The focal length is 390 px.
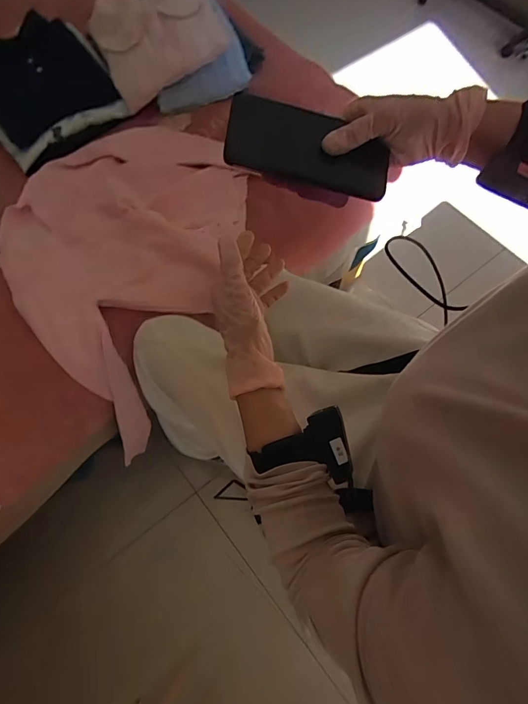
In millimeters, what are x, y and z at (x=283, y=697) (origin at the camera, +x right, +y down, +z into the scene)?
(38, 665, 697)

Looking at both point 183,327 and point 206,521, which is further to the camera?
point 206,521

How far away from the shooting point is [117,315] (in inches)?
26.68

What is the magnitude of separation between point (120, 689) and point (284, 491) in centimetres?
70.3

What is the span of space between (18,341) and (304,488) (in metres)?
0.55

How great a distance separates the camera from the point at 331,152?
1.326 ft

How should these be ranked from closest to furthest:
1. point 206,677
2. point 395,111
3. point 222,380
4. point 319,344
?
point 395,111
point 222,380
point 319,344
point 206,677

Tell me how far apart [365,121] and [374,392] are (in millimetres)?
297

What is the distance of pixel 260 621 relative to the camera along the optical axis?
79.4 cm

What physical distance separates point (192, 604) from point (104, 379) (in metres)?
0.55

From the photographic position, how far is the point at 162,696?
686 millimetres

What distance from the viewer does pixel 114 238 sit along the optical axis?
74.0 cm

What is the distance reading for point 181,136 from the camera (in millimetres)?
837

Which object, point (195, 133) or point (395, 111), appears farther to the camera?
point (195, 133)

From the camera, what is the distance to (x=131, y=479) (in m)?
0.94

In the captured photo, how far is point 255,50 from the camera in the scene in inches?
35.30

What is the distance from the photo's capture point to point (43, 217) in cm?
74.2

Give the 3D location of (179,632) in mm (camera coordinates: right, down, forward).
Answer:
(-179, 596, 780)

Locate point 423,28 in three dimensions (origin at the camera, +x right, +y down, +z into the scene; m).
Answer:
(0.639, -1.281, 1.723)

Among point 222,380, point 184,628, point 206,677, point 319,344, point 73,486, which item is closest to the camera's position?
point 222,380

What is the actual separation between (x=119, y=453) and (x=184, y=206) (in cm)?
57.7

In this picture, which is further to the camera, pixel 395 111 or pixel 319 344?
pixel 319 344

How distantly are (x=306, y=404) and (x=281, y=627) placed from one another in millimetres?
572
